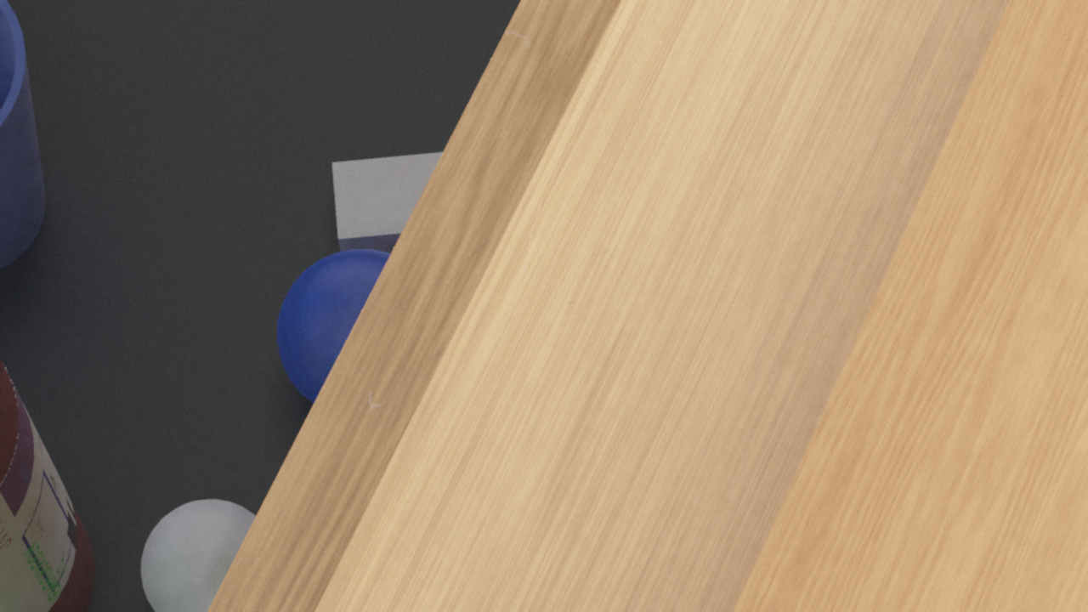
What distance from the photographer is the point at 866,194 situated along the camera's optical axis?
1.451 metres

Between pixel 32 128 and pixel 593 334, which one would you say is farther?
pixel 32 128

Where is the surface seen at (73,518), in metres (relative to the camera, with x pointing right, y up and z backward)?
(-0.151, -0.069, -1.017)

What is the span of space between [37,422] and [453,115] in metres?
0.181

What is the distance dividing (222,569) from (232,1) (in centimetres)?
23.0

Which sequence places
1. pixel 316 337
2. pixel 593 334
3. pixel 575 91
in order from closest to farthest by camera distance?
pixel 575 91 → pixel 593 334 → pixel 316 337

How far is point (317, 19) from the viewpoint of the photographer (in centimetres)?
113.2

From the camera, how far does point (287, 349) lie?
1042mm

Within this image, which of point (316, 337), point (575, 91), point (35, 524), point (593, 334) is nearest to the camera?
point (575, 91)

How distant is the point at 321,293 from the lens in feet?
3.395

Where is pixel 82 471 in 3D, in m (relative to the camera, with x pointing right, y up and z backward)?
(-0.157, -0.056, -1.071)

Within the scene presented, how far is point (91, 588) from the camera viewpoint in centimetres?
105.2

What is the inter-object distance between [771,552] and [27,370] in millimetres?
698

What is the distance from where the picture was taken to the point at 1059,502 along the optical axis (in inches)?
67.42

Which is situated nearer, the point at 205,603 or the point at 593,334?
the point at 593,334

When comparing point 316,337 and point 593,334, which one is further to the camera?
point 316,337

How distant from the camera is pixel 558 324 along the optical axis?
2.579 ft

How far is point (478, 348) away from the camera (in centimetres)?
69.7

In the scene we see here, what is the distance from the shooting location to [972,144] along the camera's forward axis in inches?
70.52

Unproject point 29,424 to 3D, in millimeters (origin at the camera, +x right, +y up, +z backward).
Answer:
(-153, -35, -941)

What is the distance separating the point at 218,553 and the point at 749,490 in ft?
1.696

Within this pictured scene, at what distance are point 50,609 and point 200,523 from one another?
0.055 m

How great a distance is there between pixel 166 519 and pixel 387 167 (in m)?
0.151
